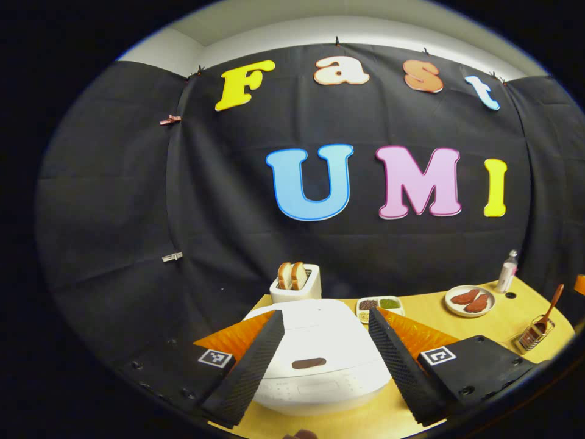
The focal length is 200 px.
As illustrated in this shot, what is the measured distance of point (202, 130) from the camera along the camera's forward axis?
2.478 feet

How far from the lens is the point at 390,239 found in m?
0.658

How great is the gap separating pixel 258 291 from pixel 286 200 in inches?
18.76

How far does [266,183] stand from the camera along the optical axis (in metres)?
0.740

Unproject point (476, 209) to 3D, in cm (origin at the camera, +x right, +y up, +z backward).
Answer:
(73.4, 5.6, -52.5)

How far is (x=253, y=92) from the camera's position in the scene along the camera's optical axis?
2.263 feet

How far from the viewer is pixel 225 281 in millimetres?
835

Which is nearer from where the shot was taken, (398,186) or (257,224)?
(398,186)

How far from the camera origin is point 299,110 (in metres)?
0.657

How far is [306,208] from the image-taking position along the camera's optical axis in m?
0.720

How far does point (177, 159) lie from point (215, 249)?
510 mm

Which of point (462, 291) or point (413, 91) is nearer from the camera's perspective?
point (462, 291)

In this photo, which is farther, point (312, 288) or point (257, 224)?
point (257, 224)

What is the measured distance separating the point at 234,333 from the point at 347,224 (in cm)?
64.1

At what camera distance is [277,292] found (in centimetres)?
52.5

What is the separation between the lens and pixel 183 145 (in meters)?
0.765

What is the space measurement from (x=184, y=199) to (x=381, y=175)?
0.829 meters

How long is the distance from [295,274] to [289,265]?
5.1cm

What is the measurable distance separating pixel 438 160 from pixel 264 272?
2.894 feet

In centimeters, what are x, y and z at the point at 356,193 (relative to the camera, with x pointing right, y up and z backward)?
(22.7, 10.8, -66.8)

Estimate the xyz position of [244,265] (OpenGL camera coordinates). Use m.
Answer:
(-0.216, -0.227, -0.825)
